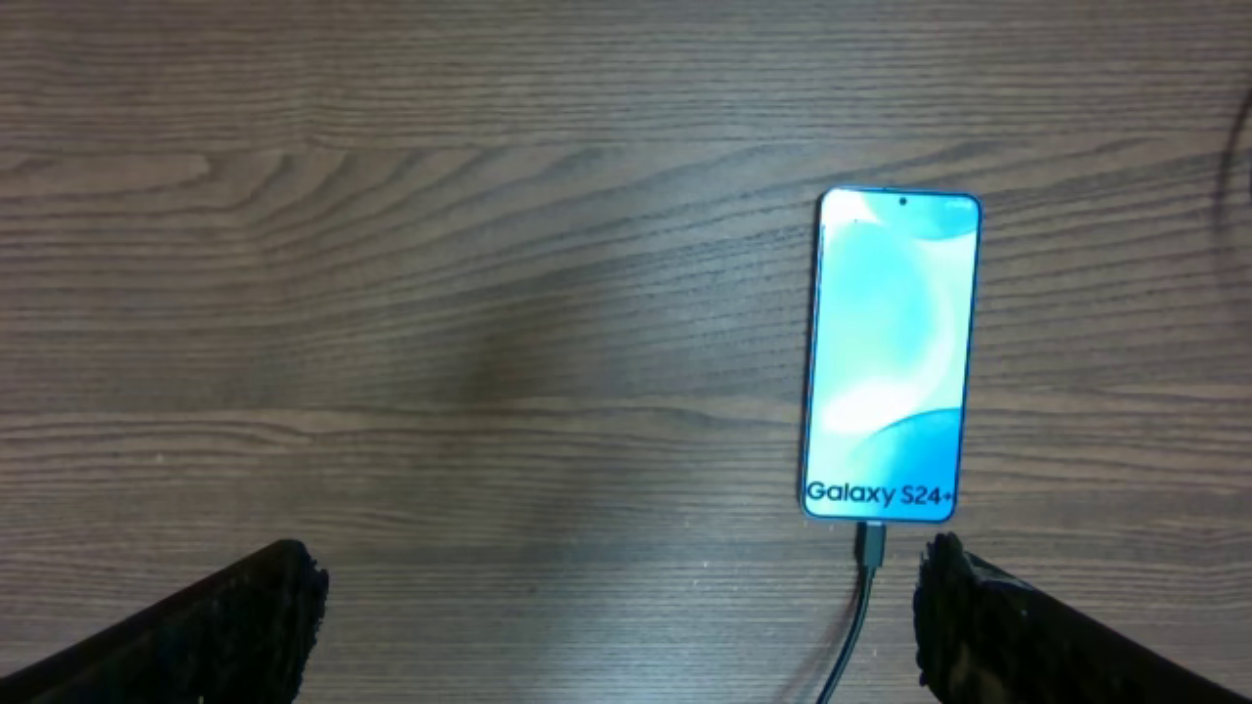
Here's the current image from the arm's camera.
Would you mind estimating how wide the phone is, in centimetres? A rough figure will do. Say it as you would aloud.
seven centimetres
